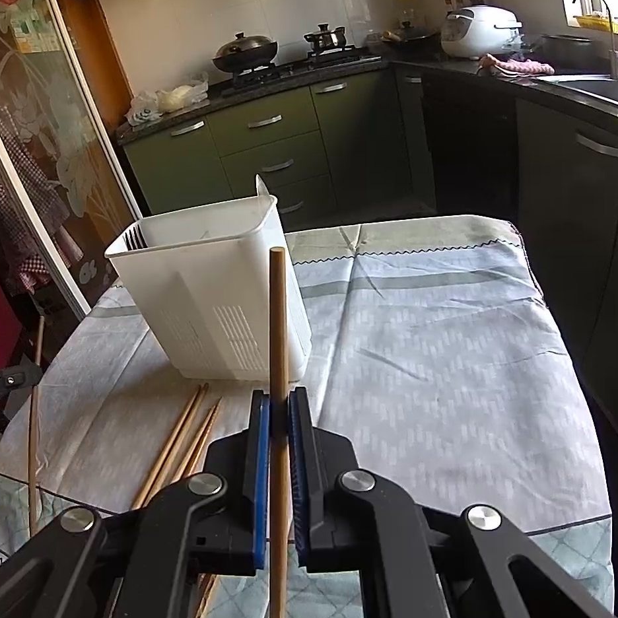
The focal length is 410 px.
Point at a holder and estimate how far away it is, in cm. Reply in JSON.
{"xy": [210, 294], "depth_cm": 31.4}
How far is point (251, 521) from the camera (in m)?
0.073
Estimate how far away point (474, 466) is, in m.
0.250
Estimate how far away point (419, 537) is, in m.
0.061
